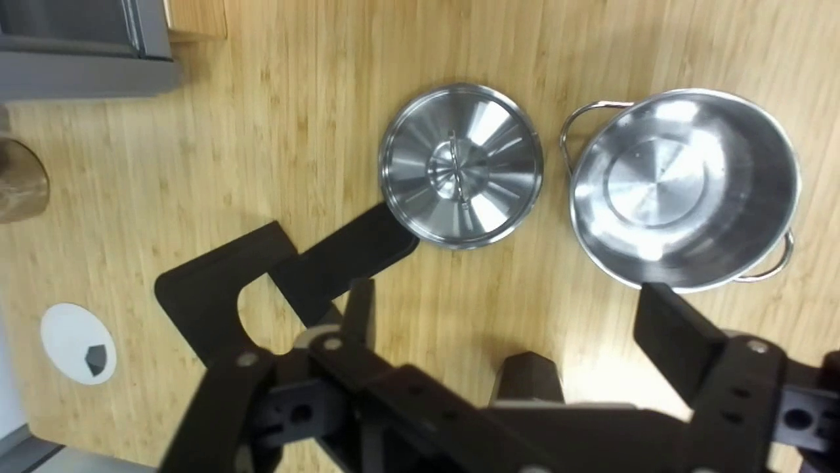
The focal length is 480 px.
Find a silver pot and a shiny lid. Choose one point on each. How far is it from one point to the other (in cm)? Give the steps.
Silver pot: at (655, 262), depth ≈ 31.9 cm
Shiny lid: at (482, 198), depth ≈ 36.0 cm
Gap in the image plane ≈ 11.9 cm
Depth gap = 36.0 - 31.9 = 4.1 cm
Distance = √(gap in the image plane² + depth gap²) = √(11.9² + 4.1²) = 12.6 cm
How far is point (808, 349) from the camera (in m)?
0.34
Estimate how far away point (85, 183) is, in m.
0.45
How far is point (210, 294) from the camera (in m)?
0.30
